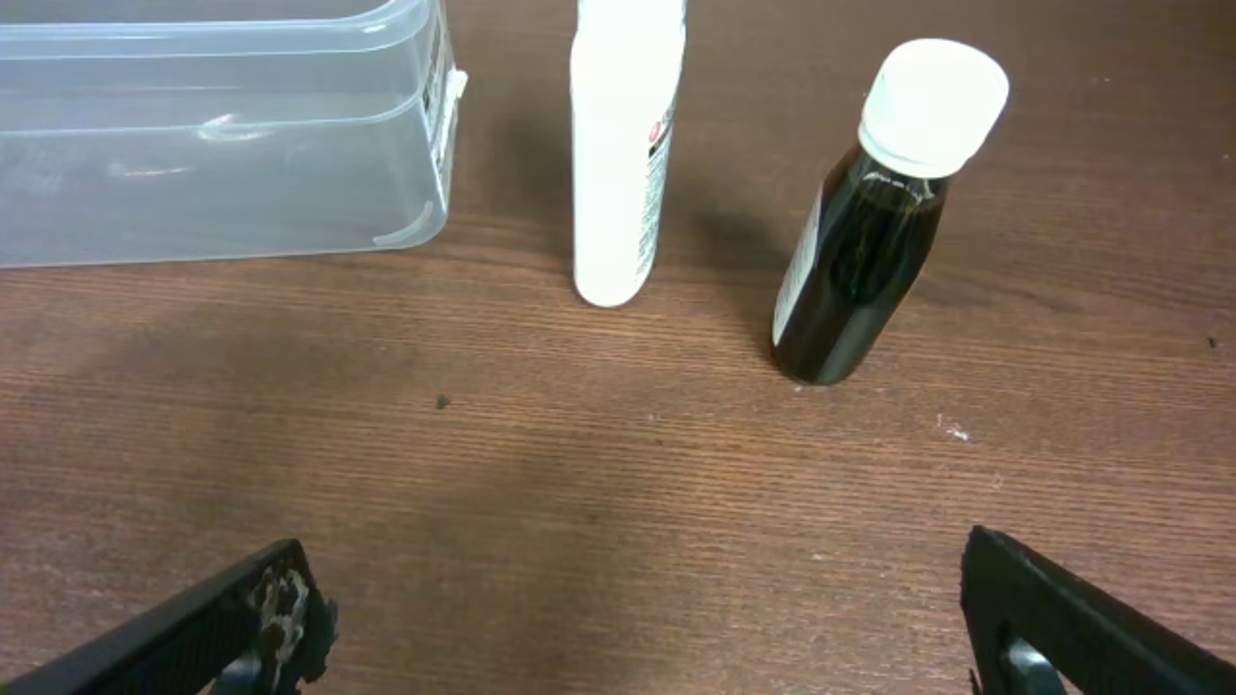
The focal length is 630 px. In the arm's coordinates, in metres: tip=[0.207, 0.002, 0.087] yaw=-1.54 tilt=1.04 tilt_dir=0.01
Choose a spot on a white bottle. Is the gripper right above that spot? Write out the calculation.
White bottle: at (646, 76)
Spot straight below the gripper: (598, 671)
Gap right in the picture ≈ 0.007 m
Gap up in the picture ≈ 0.132 m
Picture right, in the arm's axes = (cos(yaw), sin(yaw)) = (cos(-1.54), sin(-1.54)) = (0.031, -1.000)
Picture up, in the arm's axes = (-sin(yaw), cos(yaw)) = (1.000, 0.031)
Move = gap right × picture right + gap up × picture up = 0.007 × (0.031, -1.000) + 0.132 × (1.000, 0.031) = (0.132, -0.003) m
New position = tip + move = (0.207, 0.002) + (0.132, -0.003) = (0.339, -0.001) m
Length of the move = √(0.132² + (-0.003)²) = 0.132 m
Lined up (within 0.02 m)? 0.132 ≥ 0.02, so no
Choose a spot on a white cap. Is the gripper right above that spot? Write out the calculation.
White cap: at (937, 97)
Spot straight below the gripper: (598, 671)
Gap right in the picture ≈ 0.076 m
Gap up in the picture ≈ 0.110 m
Picture right, in the arm's axes = (cos(yaw), sin(yaw)) = (cos(-1.54), sin(-1.54)) = (0.031, -1.000)
Picture up, in the arm's axes = (-sin(yaw), cos(yaw)) = (1.000, 0.031)
Move = gap right × picture right + gap up × picture up = 0.076 × (0.031, -1.000) + 0.110 × (1.000, 0.031) = (0.112, -0.073) m
New position = tip + move = (0.207, 0.002) + (0.112, -0.073) = (0.319, -0.071) m
Length of the move = √(0.112² + (-0.073)²) = 0.134 m
Lined up (within 0.02 m)? 0.134 ≥ 0.02, so no
